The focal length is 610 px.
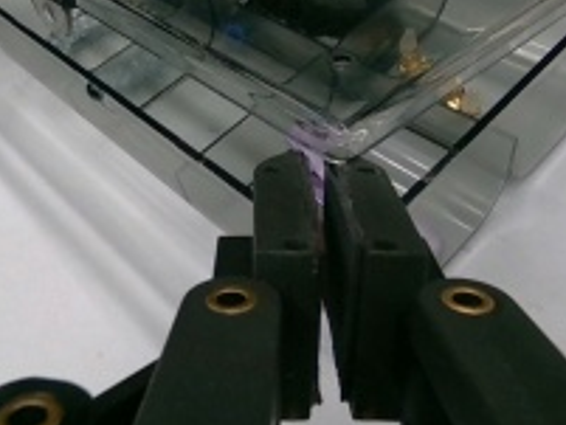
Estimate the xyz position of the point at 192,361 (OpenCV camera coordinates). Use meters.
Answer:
(-0.009, 0.015, 0.061)

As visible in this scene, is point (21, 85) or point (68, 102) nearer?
point (68, 102)

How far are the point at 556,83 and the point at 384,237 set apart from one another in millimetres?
97

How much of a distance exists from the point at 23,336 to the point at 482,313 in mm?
140

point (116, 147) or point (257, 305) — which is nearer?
point (257, 305)

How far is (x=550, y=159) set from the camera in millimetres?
175

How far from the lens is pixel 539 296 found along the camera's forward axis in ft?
0.499

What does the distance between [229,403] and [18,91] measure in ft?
0.714

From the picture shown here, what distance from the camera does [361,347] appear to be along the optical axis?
77 mm

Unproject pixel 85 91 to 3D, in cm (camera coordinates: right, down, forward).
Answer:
(-5.8, -3.6, 17.8)

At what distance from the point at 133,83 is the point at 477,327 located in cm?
18.7

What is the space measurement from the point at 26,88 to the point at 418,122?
0.153 m

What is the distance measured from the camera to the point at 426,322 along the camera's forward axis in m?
0.067

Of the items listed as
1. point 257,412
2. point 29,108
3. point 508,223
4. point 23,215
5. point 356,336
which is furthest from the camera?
point 29,108

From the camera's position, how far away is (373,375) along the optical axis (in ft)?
0.257

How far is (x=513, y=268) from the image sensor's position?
0.157 meters

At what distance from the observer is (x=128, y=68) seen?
0.230 m

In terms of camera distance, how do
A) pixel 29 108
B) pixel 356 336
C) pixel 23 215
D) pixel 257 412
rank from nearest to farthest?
pixel 257 412
pixel 356 336
pixel 23 215
pixel 29 108

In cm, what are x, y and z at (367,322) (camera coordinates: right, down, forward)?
(1.0, 1.3, 7.6)

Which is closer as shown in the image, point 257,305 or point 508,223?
point 257,305

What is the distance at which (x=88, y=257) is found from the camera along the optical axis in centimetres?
18.2

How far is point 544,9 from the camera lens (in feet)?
0.436

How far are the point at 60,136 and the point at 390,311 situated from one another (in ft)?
0.571
